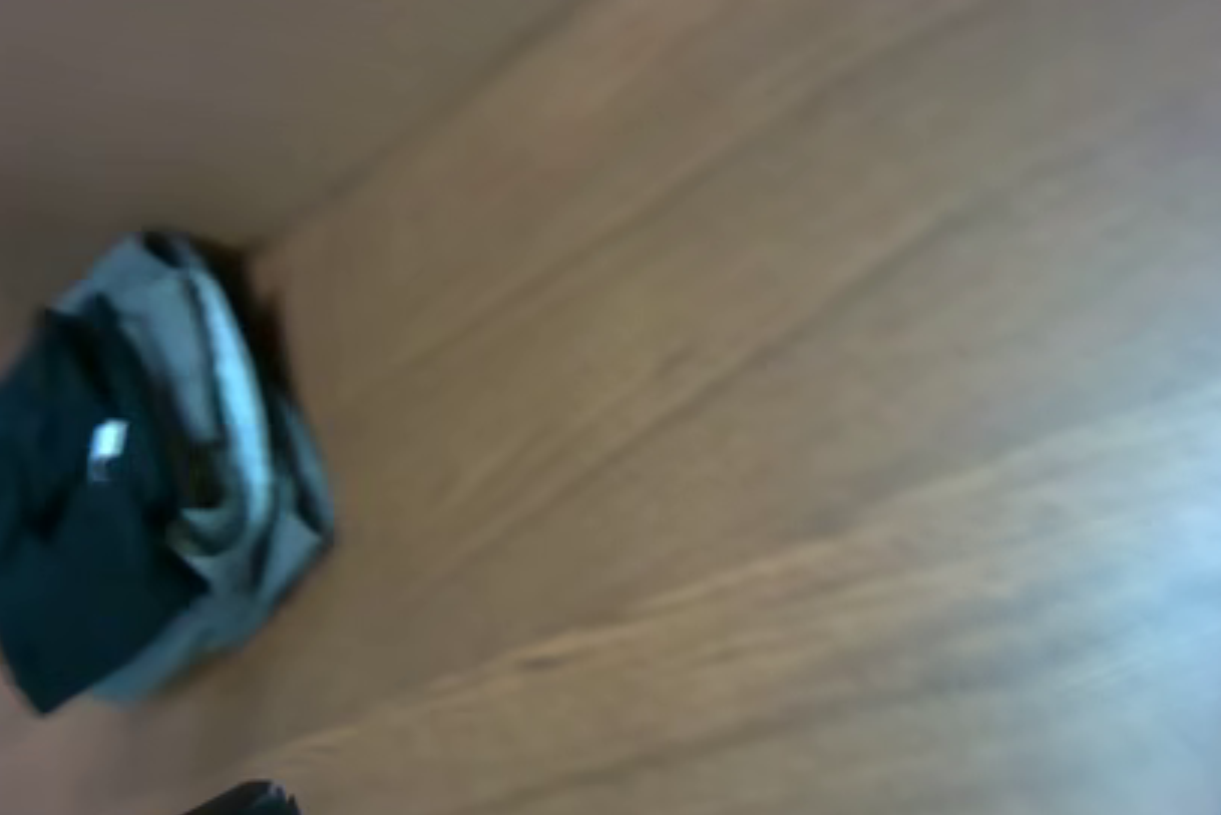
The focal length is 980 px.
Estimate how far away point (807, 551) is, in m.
0.462
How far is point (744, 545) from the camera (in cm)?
48.1
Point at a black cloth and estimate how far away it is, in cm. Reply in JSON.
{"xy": [82, 584], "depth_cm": 64.2}
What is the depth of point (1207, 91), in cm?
39.6
